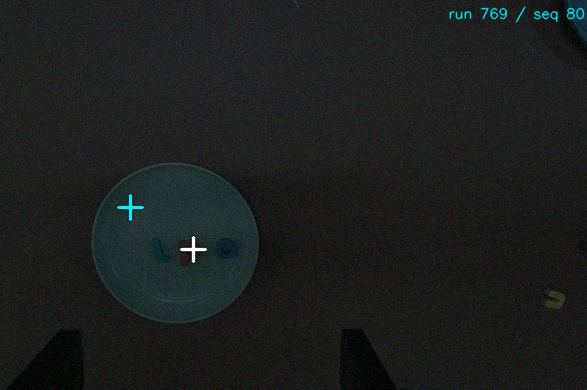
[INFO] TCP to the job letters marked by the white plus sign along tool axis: 36.5 centimeters
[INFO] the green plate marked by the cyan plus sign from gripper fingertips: 38.4 centimeters
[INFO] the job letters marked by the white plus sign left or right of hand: Left
